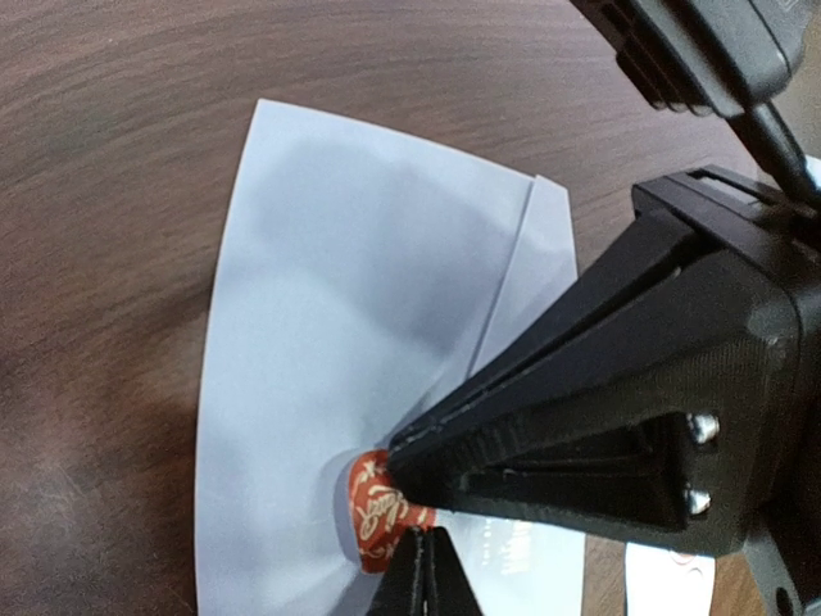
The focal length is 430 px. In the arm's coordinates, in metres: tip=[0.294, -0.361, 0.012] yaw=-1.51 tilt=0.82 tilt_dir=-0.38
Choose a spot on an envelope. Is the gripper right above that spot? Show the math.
Envelope: pixel (389, 257)
Where the gripper would land: (417, 541)
Offset right in the picture ≈ -0.010 m
Offset up in the picture ≈ 0.072 m
Picture right, in the arm's axes = (cos(yaw), sin(yaw)) = (cos(-1.51), sin(-1.51)) = (0.061, -0.998)
Picture up, in the arm's axes = (-sin(yaw), cos(yaw)) = (0.998, 0.061)
Move = offset right × picture right + offset up × picture up = -0.010 × (0.061, -0.998) + 0.072 × (0.998, 0.061) = (0.071, 0.014) m
Goal = tip + move = (0.294, -0.361) + (0.071, 0.014) = (0.365, -0.347) m
Length of the move = √(0.071² + 0.014²) = 0.072 m
Lined up (within 0.02 m)? 0.072 ≥ 0.02, so no
